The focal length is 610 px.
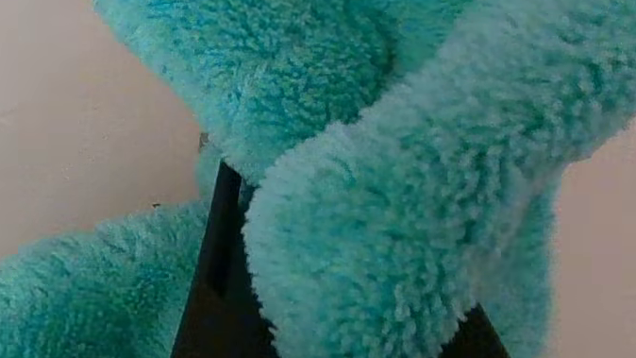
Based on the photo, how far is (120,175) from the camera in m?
0.148

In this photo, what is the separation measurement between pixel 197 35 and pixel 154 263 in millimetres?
45

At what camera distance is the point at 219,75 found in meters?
0.087

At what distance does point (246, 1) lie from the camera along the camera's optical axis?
88 millimetres

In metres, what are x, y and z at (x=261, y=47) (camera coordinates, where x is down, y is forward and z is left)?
(-0.019, 0.088, 0.008)

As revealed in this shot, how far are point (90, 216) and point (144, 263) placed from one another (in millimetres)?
36

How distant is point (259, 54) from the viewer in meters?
0.088

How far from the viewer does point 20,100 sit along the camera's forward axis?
5.89 inches

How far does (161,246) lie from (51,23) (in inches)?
3.72

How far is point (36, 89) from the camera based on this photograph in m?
0.153

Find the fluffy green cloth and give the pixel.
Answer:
(410,36)

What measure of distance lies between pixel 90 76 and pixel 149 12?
86 millimetres

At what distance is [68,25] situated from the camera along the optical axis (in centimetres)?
17.0

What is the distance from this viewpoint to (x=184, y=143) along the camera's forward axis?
162 mm

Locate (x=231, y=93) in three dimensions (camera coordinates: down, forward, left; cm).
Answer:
(-1.2, 8.7, 1.3)
